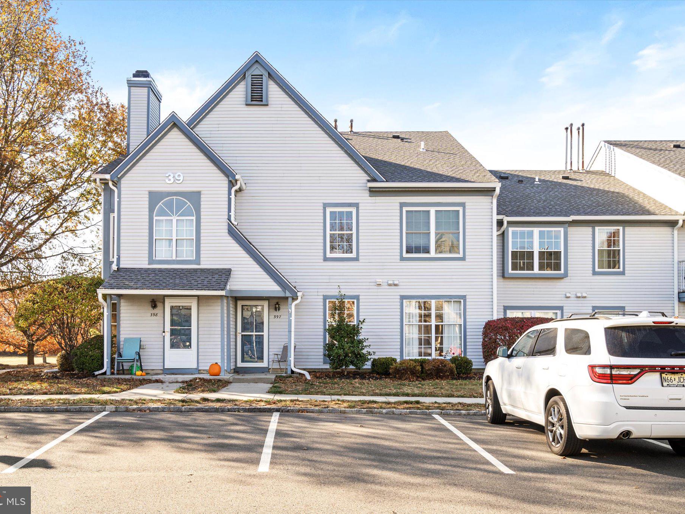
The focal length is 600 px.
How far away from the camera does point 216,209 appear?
18.0 metres

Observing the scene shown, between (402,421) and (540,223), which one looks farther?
(540,223)

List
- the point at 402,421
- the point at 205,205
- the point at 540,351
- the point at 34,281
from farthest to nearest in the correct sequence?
the point at 34,281 → the point at 205,205 → the point at 402,421 → the point at 540,351

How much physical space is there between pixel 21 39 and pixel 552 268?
2094cm

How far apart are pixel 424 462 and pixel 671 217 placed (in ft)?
56.4

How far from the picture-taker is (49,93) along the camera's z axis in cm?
2440

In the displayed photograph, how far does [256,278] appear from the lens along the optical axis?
17789mm

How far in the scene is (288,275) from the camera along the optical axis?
19677 millimetres

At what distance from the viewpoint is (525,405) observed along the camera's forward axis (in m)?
9.02

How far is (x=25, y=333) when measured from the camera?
97.3ft

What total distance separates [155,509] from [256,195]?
1477 centimetres

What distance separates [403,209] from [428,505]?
14519mm

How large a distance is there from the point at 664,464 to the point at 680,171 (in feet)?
57.1

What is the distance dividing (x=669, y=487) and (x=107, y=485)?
6173mm

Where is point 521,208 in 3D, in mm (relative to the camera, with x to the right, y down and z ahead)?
(6302, -1712, 21387)

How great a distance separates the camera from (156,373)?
57.8 ft

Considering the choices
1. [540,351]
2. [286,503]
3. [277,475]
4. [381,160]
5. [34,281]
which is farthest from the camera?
[34,281]

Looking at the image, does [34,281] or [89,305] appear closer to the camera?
[89,305]

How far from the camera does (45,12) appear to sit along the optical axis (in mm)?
24135

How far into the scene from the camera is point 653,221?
834 inches

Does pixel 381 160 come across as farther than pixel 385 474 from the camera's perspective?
Yes

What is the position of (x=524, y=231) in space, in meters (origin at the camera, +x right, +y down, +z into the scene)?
(6.21, -0.87, 20.68)

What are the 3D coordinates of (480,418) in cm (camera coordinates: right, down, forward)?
(256, 300, 1125)
